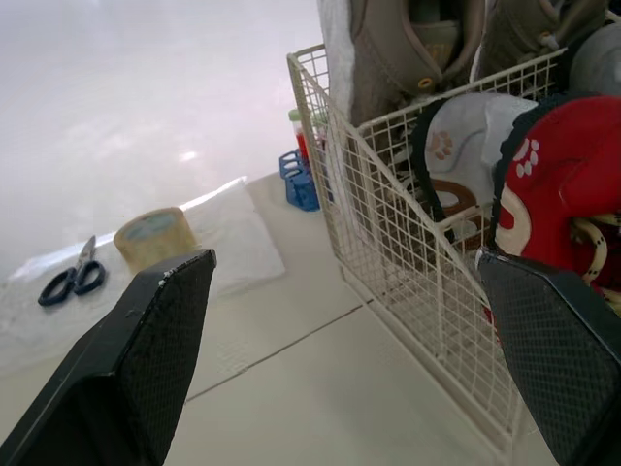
Tell me how far into the scene point (x=383, y=51) sits, measured from the camera. Reply in plain English.
The depth of point (x=383, y=51) is 21.7 cm.
Depth of point (x=265, y=188) from the viewer? Reply in plain English.
Point (x=265, y=188) has a depth from the camera of 62.2 cm.
In this picture, how far from the camera is point (x=215, y=207)? Reply in plain English.
Point (x=215, y=207) lies at roughly 60.5 cm from the camera.
How much distance separates the camera from point (x=566, y=448)? Reply in plain English.
From where the picture was taken, point (x=566, y=448) is about 6.6 cm away.
Estimate the distance between the camera and point (x=571, y=314). Reply in plain English.
From where the picture was taken, point (x=571, y=314) is about 6.5 cm away.
Work out how far point (x=160, y=213) is from the camera's viewpoint. Reply in plain English.
Point (x=160, y=213) is at a depth of 54.8 cm.
